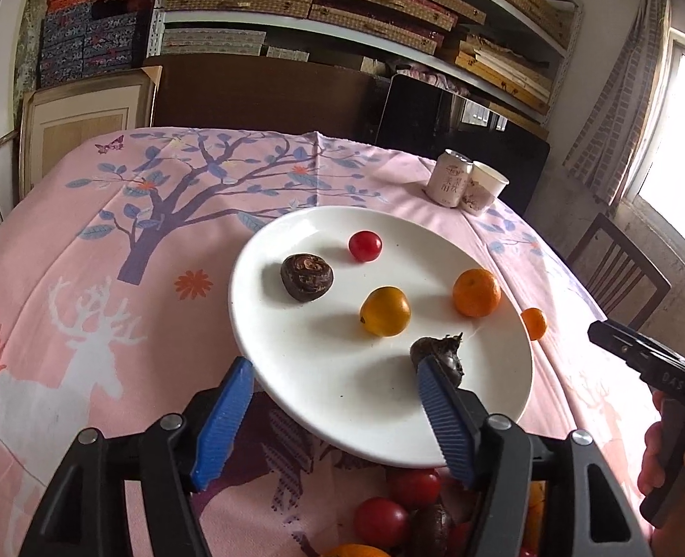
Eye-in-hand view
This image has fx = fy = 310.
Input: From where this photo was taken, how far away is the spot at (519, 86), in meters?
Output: 1.075
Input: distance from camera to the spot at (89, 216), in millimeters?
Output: 247
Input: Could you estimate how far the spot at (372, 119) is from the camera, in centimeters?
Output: 110.3
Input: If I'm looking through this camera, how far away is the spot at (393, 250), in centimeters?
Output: 32.6
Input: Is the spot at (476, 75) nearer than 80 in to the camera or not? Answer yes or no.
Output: yes
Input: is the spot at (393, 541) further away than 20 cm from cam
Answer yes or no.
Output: no
